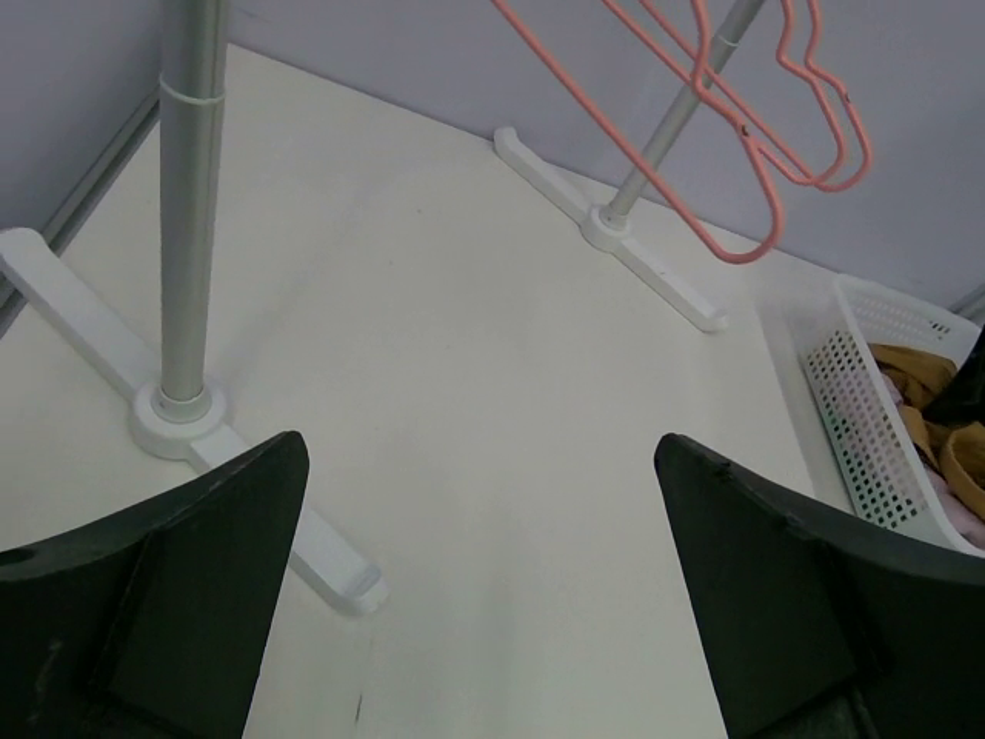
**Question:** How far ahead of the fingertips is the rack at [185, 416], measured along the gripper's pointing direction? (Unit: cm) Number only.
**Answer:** 14.9

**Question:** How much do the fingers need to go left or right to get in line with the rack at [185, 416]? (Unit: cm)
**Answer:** 20.1 left

